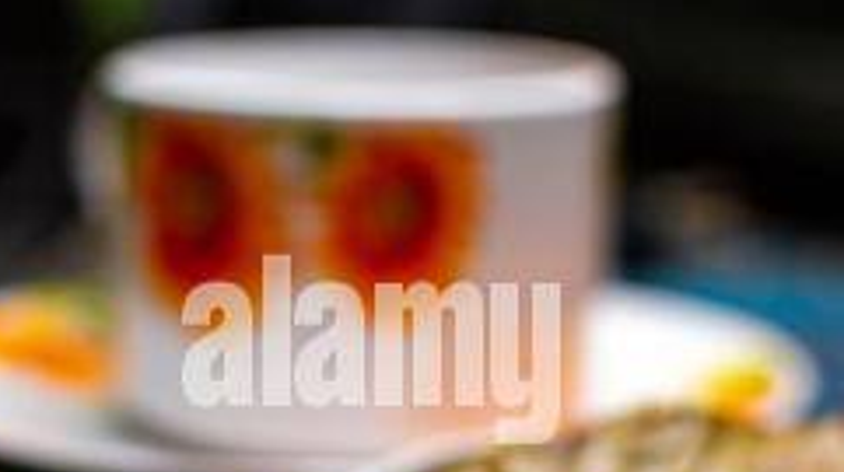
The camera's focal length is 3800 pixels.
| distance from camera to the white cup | 25.0 in. |
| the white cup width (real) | 3.4 in. |
